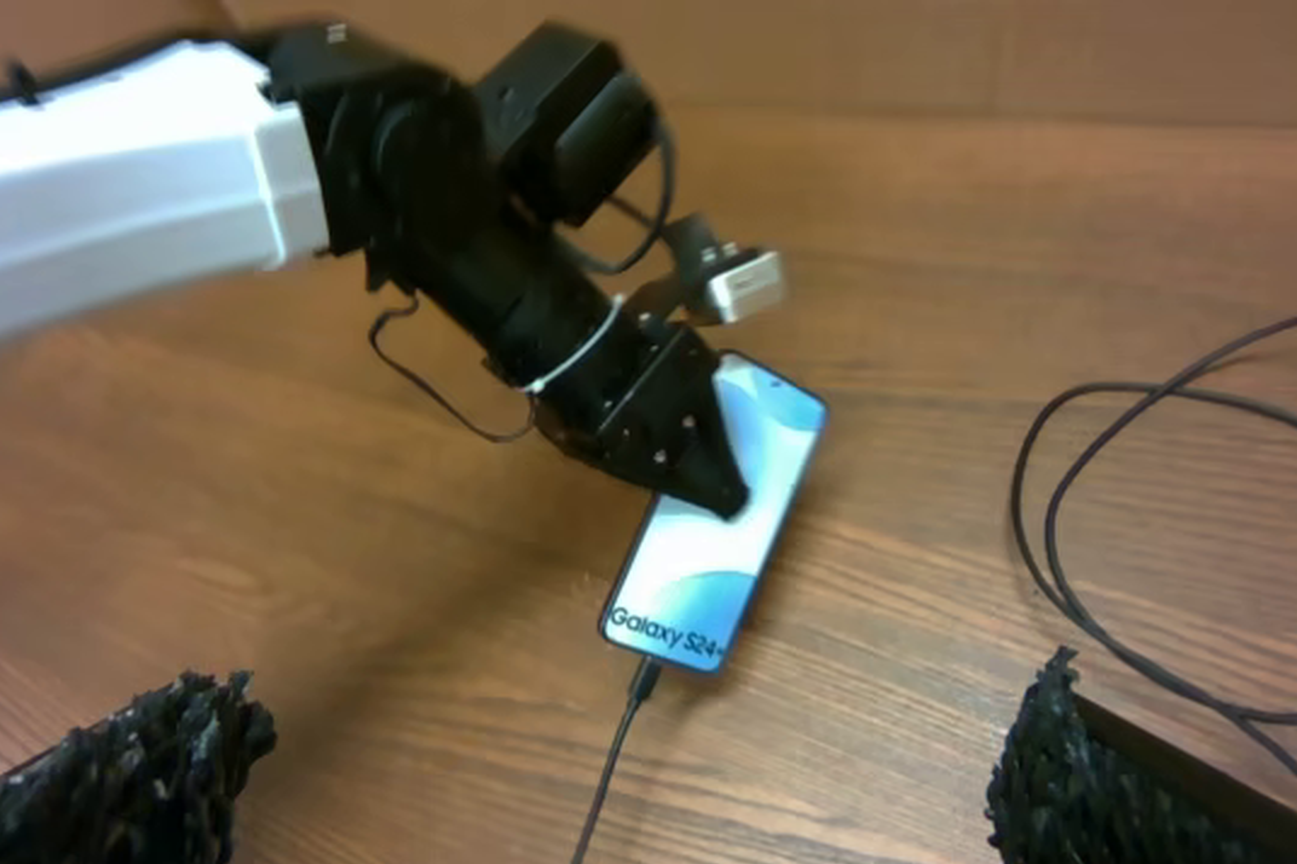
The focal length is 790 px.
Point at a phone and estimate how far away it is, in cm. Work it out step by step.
Pixel: (681, 596)
Opposite edges: (655, 658), (774, 374)
Span in the image = √((774 - 655)² + (658 - 374)²) = 308 px
Physical span ≈ 16.4 cm
Distance = focal length × physical span / span in the image = 790 × 16.4 / 308 = 42.1 cm
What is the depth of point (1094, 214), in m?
0.56
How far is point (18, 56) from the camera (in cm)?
77.4
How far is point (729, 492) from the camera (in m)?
0.38
